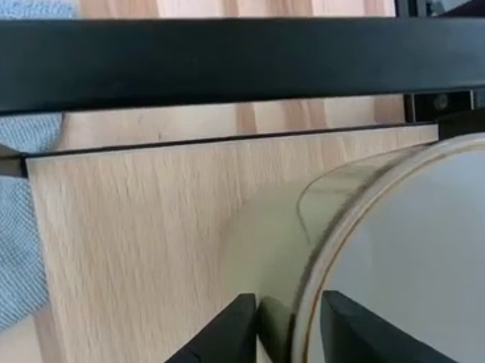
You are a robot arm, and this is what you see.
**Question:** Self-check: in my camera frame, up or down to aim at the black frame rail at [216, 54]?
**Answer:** up

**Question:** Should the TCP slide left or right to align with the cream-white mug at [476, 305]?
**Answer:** right

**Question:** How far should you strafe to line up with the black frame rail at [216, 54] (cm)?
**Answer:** 1.4 to the left

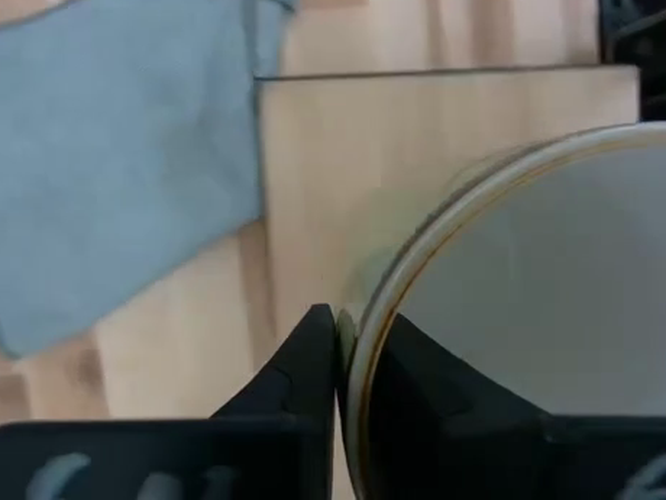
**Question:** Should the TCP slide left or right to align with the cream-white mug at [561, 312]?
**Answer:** right

